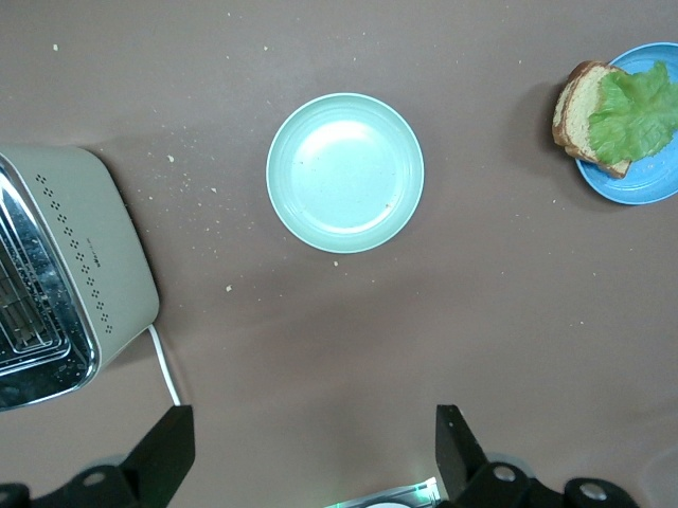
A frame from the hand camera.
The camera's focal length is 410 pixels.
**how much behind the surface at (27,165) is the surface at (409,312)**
21.5 cm

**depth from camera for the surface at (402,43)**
50.4 cm

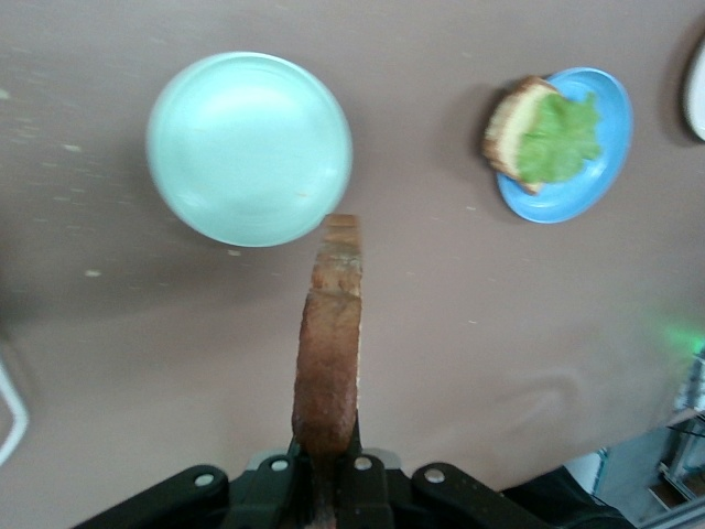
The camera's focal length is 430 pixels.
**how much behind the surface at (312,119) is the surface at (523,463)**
44.2 cm

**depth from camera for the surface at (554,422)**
86.1 cm

